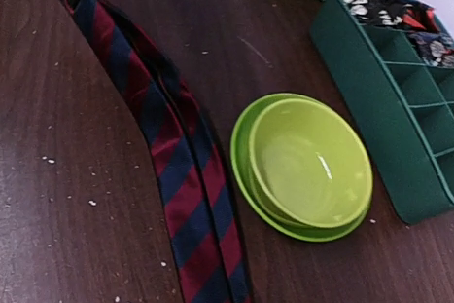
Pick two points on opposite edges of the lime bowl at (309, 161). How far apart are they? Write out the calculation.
Real size ≈ 11.3 cm
Opposite edges: (270, 104), (348, 223)
Size in the image = √((348 - 270)² + (223 - 104)²) = 142 px
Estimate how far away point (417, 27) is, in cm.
41.1
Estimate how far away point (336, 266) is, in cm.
28.9
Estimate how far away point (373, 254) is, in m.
0.310
